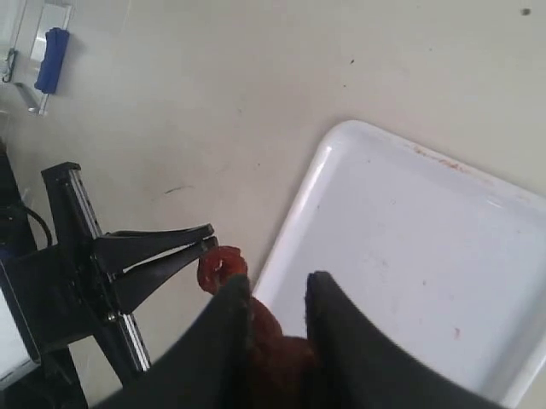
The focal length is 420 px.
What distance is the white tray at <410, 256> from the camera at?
I'd estimate 267 mm.
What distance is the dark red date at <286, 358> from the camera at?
I'd estimate 99 mm.
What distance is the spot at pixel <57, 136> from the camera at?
I'd estimate 978 mm.
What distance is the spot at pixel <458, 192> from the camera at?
I'd estimate 251 mm.
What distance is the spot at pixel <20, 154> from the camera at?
I'd estimate 1255 mm.
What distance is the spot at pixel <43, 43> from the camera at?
I'd estimate 1246 mm.
